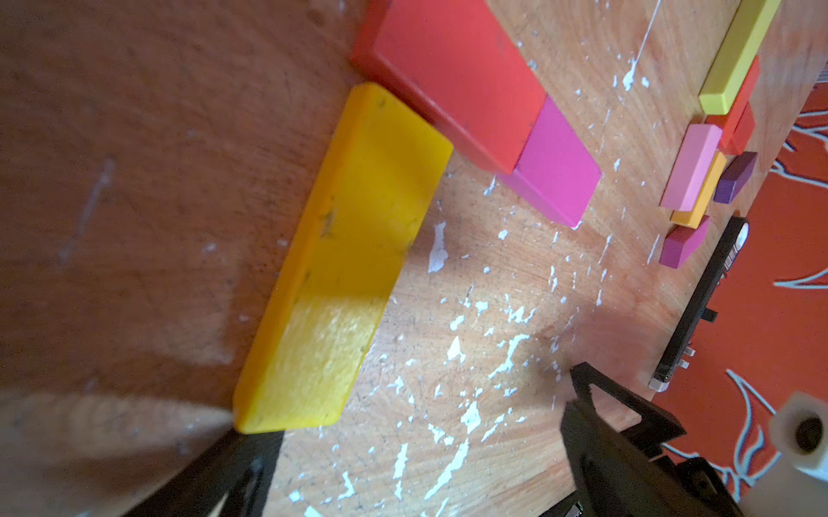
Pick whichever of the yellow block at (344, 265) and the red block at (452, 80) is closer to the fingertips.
the yellow block
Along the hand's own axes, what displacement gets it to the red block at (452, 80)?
right 0.9 cm / up 9.1 cm / forward 2.6 cm
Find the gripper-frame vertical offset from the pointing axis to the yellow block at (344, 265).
up 5.0 cm
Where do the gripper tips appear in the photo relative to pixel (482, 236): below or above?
below
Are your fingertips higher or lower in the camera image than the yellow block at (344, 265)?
lower
